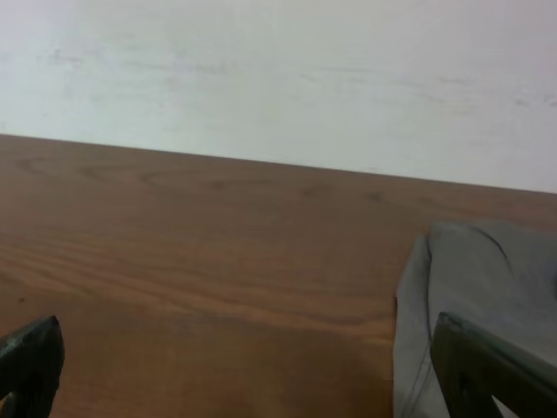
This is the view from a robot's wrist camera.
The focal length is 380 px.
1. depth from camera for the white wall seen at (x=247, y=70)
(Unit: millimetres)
About 553 millimetres from the camera.
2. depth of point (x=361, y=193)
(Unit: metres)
Estimated at 0.547 metres.
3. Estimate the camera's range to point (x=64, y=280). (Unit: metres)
Roughly 0.340 metres from the viewpoint.
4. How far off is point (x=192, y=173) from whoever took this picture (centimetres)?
56.1 centimetres from the camera.
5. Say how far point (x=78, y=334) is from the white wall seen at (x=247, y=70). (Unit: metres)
Estimated: 0.421 metres.
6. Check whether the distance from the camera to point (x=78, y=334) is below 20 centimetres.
No
